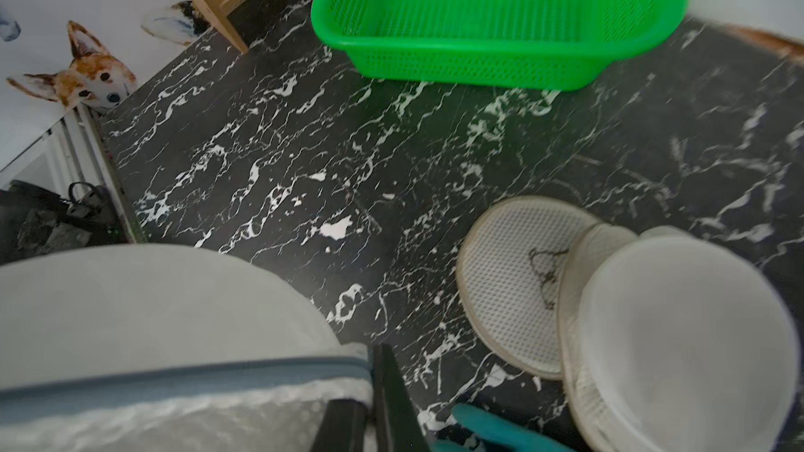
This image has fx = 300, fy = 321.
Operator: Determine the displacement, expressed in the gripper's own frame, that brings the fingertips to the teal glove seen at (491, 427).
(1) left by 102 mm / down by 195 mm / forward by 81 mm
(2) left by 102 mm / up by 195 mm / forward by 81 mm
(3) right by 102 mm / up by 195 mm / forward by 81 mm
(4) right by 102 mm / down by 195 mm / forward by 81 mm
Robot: 4
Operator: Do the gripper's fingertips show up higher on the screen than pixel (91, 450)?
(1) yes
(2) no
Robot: 1
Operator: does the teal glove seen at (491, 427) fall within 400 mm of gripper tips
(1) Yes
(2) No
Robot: 1
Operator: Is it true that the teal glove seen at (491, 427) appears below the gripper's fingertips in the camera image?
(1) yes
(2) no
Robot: 1
